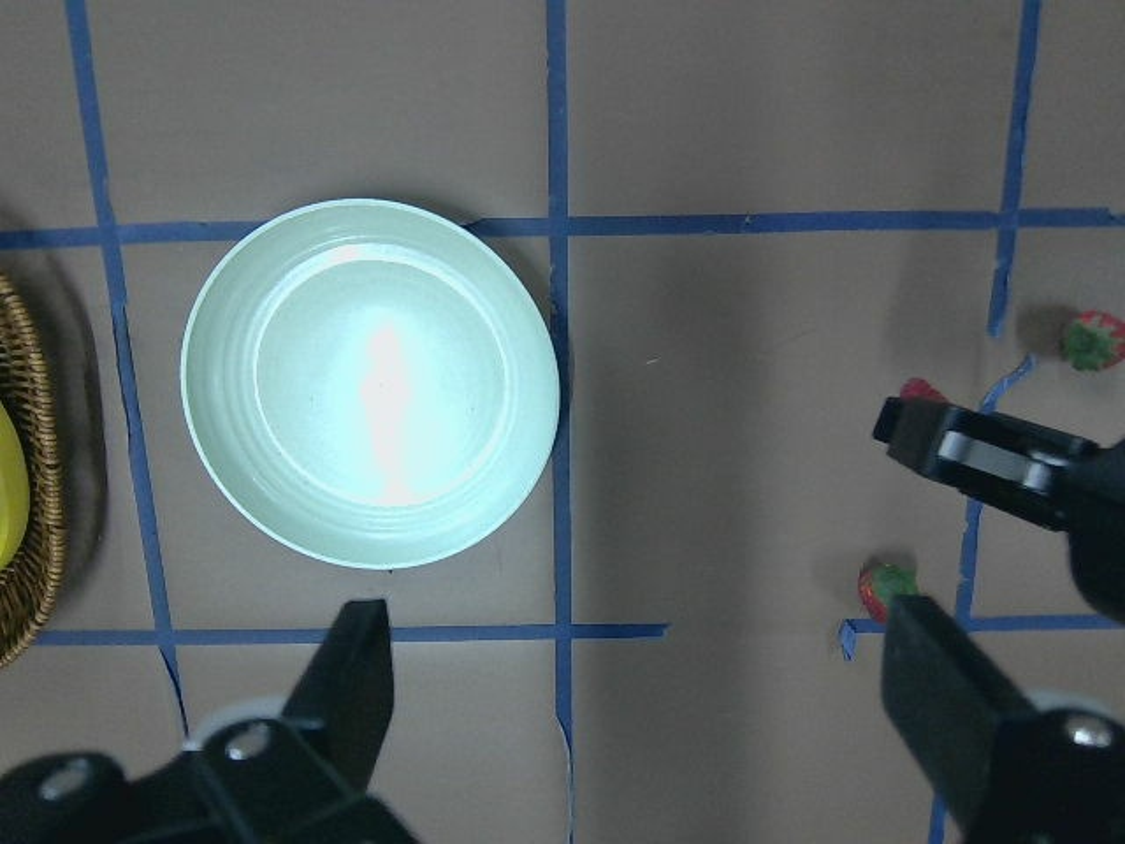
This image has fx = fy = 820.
<question>Estimate the mint-green plate's real width, not how big it looks in the image. Roughly is fine. Say it as you would aloud.</question>
<answer>Eight inches.</answer>
<question>Depth estimate for the strawberry located at x=1095, y=333, please. Roughly is fine. Say it as you would aloud.</question>
<answer>Seventeen inches.</answer>
<question>How far does the mint-green plate lie from the point of view of this shot? Roughly is fine. Say it as you would aloud.</question>
<answer>Eighteen inches.</answer>
